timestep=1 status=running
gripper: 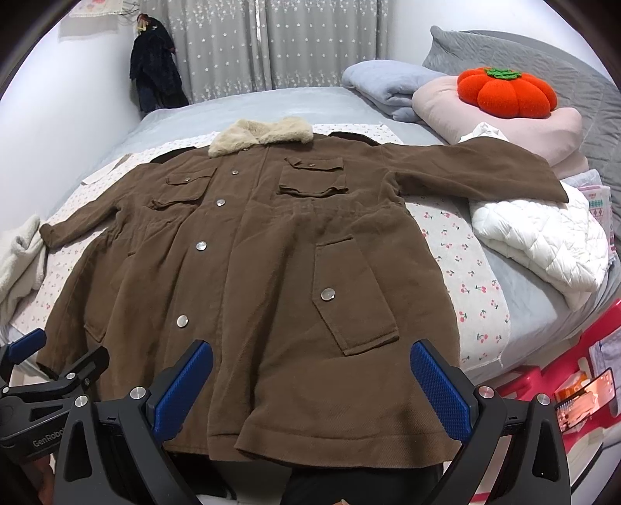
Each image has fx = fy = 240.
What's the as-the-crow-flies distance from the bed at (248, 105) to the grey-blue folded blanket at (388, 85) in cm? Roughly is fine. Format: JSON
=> {"estimate_cm": 65}
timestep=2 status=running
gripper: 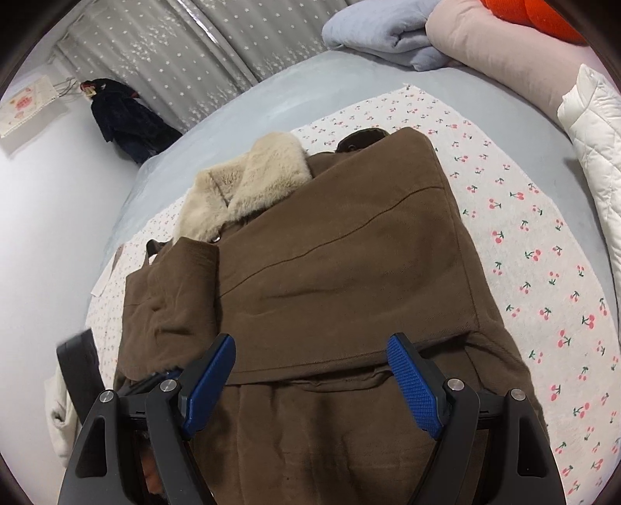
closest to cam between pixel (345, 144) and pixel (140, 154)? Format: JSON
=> {"estimate": "pixel (345, 144)"}
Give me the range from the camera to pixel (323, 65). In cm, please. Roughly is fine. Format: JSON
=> {"estimate_cm": 71}
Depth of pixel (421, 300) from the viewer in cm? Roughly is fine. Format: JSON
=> {"estimate_cm": 15}
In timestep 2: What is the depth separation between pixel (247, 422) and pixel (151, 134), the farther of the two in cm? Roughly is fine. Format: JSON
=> {"estimate_cm": 135}
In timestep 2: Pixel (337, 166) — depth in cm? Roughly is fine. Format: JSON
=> {"estimate_cm": 24}
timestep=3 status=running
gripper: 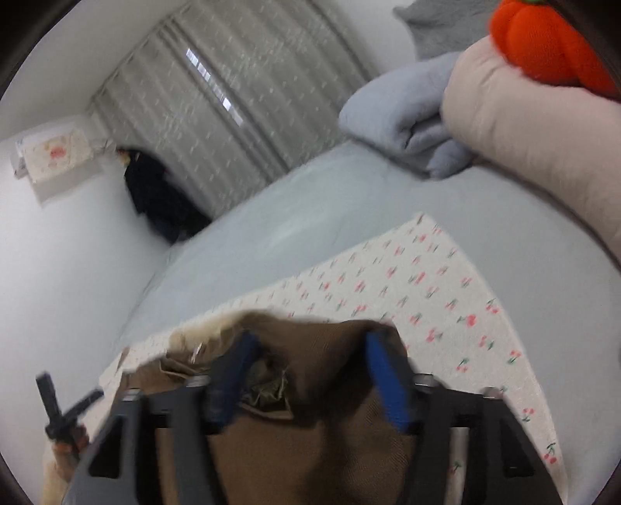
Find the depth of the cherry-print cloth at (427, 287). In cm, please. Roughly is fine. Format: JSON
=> {"estimate_cm": 25}
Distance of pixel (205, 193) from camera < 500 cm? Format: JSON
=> {"estimate": true}
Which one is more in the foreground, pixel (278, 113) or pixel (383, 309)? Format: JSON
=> {"estimate": "pixel (383, 309)"}
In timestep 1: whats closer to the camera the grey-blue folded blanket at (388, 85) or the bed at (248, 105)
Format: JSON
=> {"estimate": "grey-blue folded blanket"}
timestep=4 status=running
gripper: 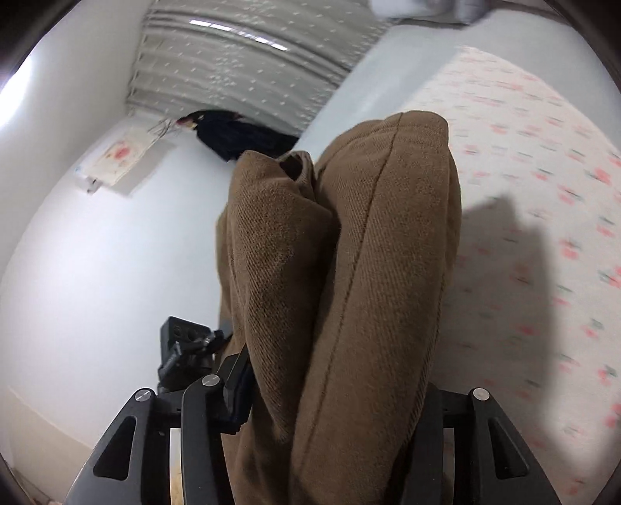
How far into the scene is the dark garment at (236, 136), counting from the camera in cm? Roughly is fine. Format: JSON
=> {"estimate_cm": 192}
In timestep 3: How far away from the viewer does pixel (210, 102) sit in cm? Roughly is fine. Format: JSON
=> {"estimate_cm": 156}
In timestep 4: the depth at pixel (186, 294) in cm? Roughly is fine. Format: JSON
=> {"estimate_cm": 158}
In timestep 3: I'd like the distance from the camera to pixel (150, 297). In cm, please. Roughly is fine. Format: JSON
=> {"estimate_cm": 89}
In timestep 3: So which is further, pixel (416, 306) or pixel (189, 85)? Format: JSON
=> {"estimate": "pixel (189, 85)"}
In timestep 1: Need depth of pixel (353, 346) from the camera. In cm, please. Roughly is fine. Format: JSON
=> {"estimate_cm": 21}
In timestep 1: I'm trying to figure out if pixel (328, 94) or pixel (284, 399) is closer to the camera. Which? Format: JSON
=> {"estimate": "pixel (284, 399)"}
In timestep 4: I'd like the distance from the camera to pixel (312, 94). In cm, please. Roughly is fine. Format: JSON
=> {"estimate_cm": 175}
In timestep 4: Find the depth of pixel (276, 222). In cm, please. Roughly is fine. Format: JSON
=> {"estimate_cm": 9}
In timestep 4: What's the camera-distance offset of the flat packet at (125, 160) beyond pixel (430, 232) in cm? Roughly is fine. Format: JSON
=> {"estimate_cm": 145}
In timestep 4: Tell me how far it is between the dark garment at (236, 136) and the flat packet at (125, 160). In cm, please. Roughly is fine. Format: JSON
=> {"estimate_cm": 113}
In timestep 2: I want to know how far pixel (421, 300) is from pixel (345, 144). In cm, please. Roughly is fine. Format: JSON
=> {"estimate_cm": 22}
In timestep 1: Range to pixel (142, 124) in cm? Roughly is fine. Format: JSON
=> {"estimate_cm": 99}
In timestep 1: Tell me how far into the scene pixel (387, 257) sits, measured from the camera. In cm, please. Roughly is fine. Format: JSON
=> {"estimate_cm": 28}
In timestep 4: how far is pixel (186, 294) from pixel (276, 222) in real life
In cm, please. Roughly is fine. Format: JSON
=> {"estimate_cm": 175}
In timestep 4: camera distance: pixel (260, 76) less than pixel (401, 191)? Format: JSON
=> {"estimate": false}
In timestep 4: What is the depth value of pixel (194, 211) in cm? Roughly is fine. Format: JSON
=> {"estimate_cm": 183}
